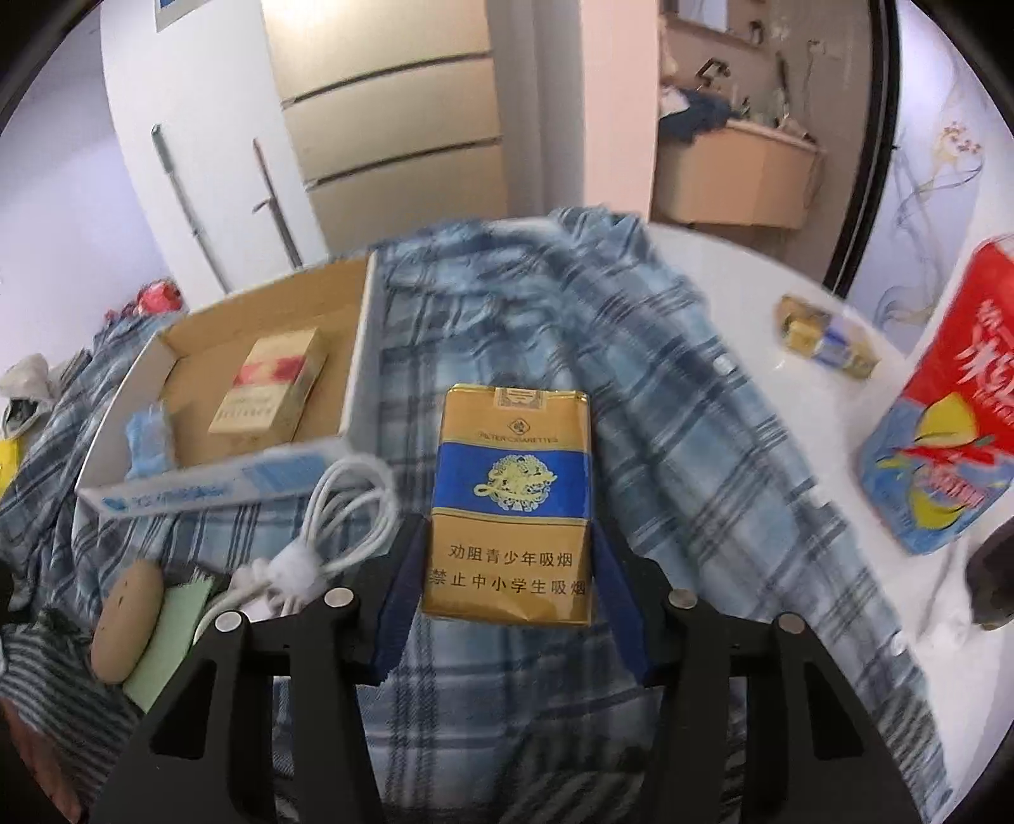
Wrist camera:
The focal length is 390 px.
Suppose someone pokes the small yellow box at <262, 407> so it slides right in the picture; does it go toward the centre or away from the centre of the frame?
toward the centre
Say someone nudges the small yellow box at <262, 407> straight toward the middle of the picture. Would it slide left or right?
right
